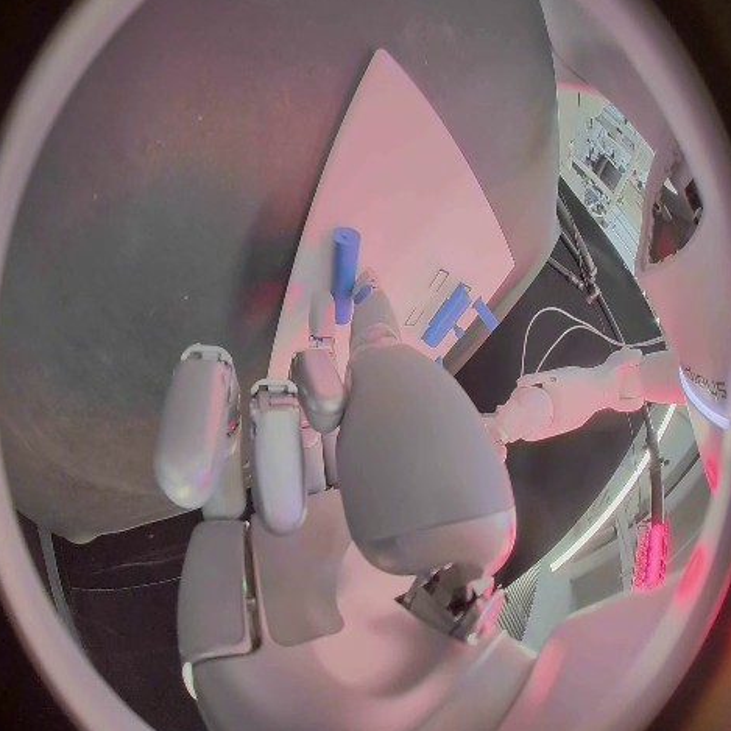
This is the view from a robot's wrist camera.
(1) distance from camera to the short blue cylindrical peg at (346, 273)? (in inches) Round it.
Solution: The depth is 4 in.
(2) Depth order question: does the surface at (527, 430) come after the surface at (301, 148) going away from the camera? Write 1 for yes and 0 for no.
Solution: 1
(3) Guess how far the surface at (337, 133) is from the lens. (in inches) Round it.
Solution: It's 3 in away.
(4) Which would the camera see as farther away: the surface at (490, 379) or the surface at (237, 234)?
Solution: That would be the surface at (490, 379).
